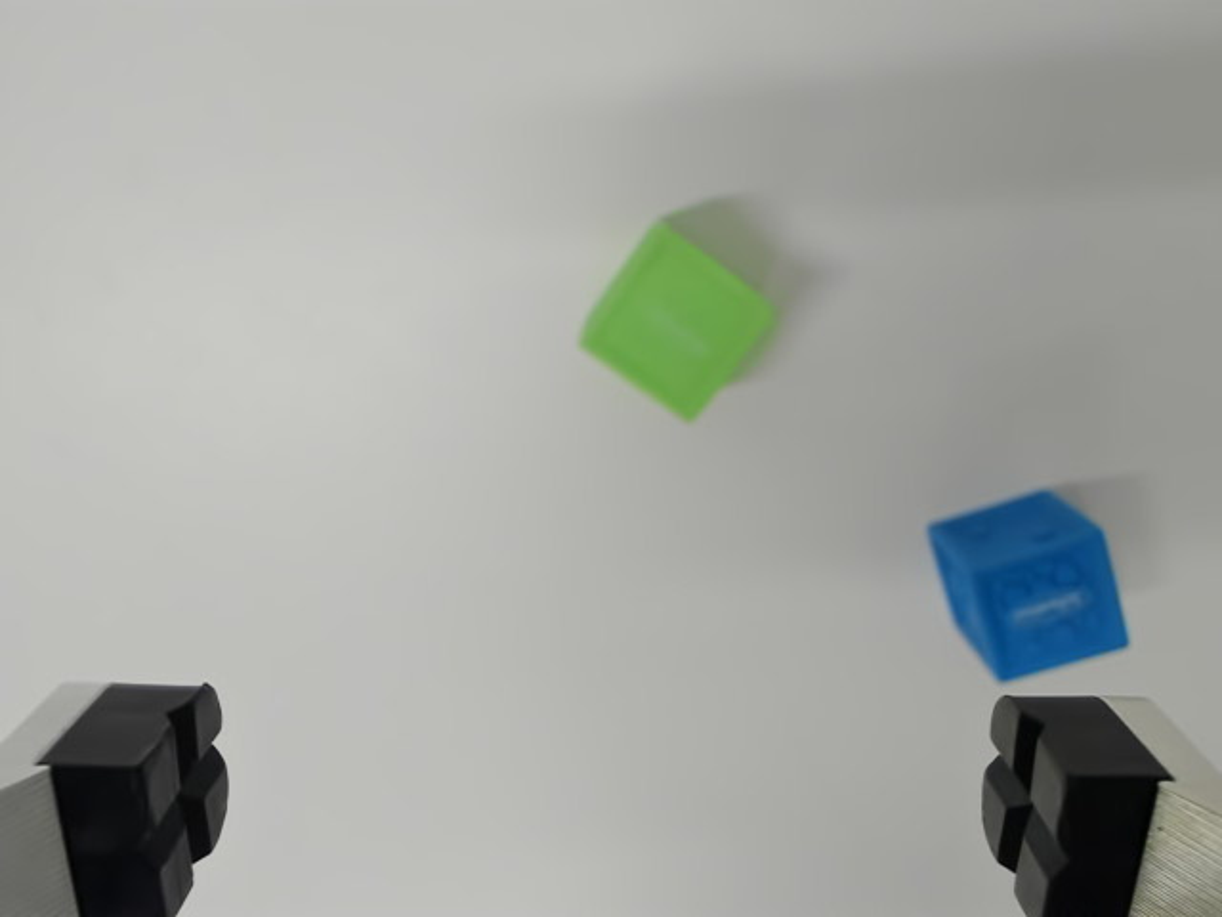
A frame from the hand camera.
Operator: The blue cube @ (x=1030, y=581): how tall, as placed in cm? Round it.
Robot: 5 centimetres
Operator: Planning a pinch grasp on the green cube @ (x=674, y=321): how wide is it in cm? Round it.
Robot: 6 centimetres
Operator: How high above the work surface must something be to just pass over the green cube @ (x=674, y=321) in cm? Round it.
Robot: 5 centimetres
